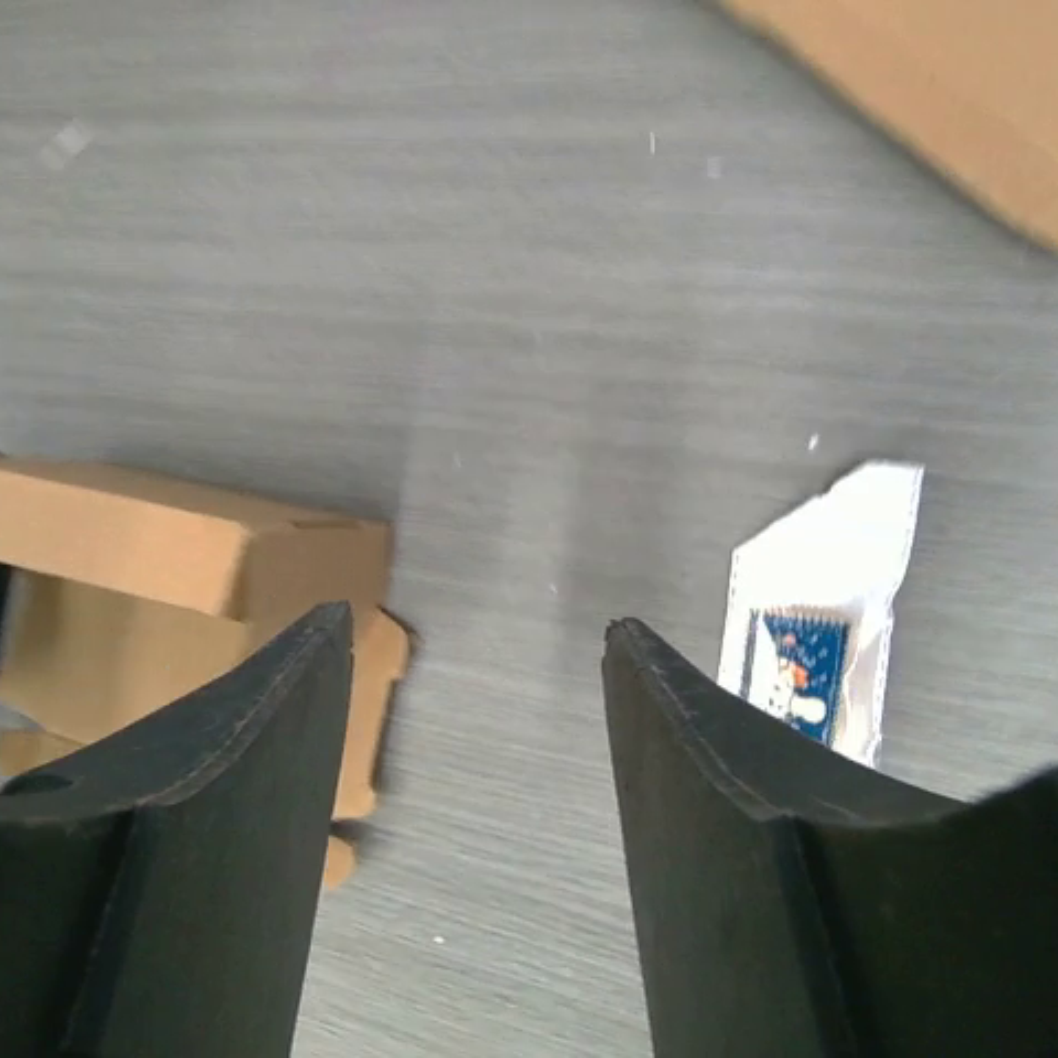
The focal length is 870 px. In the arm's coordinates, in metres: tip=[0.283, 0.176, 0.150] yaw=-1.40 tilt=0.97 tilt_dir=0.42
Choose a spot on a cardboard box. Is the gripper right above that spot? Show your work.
Cardboard box: pixel (1048, 104)
Spot straight below the gripper: (620, 605)
Error right in the image ≈ 0.119 m
Error up in the image ≈ 0.139 m
Image right, in the arm's axes = (cos(yaw), sin(yaw)) = (cos(-1.40), sin(-1.40)) = (0.170, -0.985)
Image up, in the arm's axes = (-sin(yaw), cos(yaw)) = (0.985, 0.170)
Move = error right × image right + error up × image up = 0.119 × (0.170, -0.985) + 0.139 × (0.985, 0.170) = (0.157, -0.094) m
New position = tip + move = (0.283, 0.176) + (0.157, -0.094) = (0.440, 0.082) m
Length of the move = √(0.157² + (-0.094)²) = 0.183 m
Lined up (within 0.02 m)? 0.183 ≥ 0.02, so no
